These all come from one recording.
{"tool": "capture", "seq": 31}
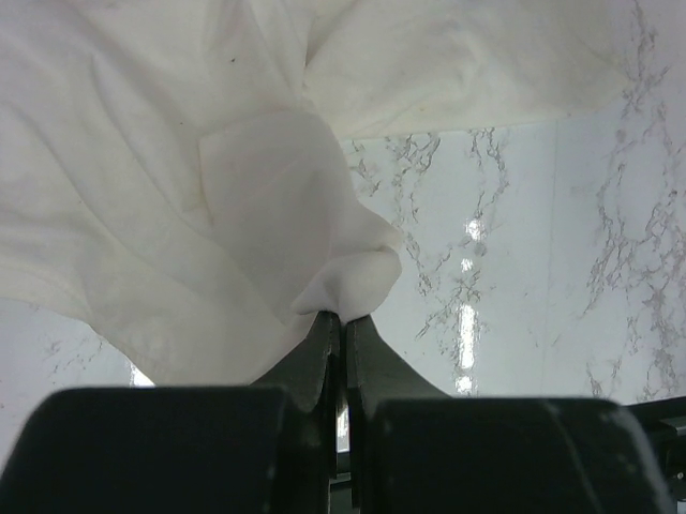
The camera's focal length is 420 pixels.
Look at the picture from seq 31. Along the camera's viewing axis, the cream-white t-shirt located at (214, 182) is 28.3 centimeters out.
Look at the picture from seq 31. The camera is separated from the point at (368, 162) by 33.0 centimeters.
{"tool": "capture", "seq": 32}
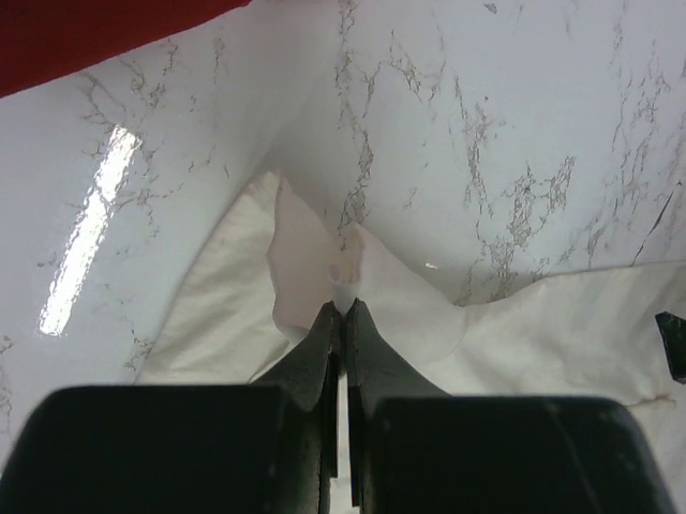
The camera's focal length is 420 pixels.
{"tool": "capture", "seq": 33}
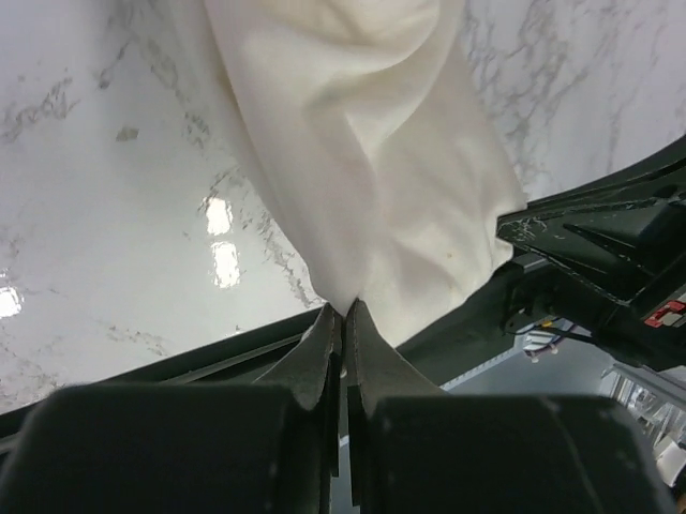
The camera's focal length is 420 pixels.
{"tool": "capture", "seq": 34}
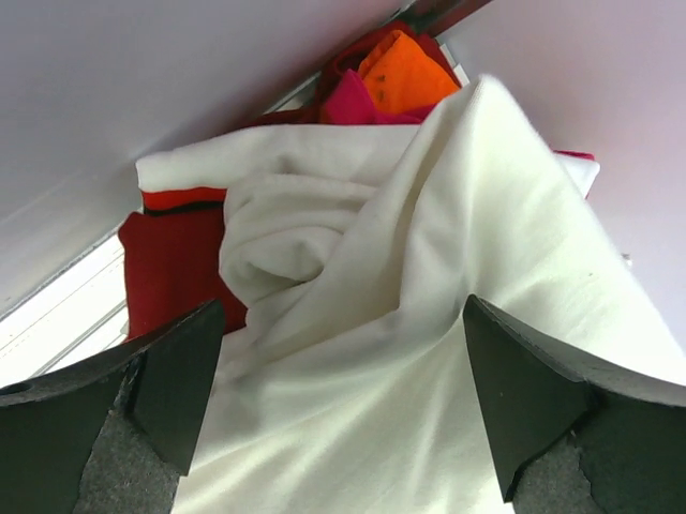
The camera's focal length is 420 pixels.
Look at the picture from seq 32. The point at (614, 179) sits 40.0 centimeters from the camera.
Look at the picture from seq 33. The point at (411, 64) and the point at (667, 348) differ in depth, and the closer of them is the point at (411, 64).
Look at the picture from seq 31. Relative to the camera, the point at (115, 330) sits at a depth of 27.1 centimeters.
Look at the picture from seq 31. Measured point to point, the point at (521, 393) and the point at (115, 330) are 35.2 centimeters apart.
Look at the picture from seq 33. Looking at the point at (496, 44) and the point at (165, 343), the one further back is the point at (496, 44).
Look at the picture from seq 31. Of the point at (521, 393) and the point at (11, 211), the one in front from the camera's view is the point at (11, 211).
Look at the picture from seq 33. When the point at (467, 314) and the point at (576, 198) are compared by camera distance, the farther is the point at (467, 314).
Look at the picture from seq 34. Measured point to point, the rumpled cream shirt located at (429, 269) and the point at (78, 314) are 21.9 centimeters apart.
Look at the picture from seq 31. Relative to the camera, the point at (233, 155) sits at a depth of 28.1 centimeters.
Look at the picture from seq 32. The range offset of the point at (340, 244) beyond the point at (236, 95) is 5.4 centimeters.
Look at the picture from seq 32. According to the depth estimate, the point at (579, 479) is 3.1 centimeters from the camera.
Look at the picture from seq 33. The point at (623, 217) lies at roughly 20.9 centimeters from the camera.
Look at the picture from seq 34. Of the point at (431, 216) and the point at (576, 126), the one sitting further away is the point at (576, 126).
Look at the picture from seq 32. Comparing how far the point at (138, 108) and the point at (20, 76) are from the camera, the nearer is the point at (20, 76).
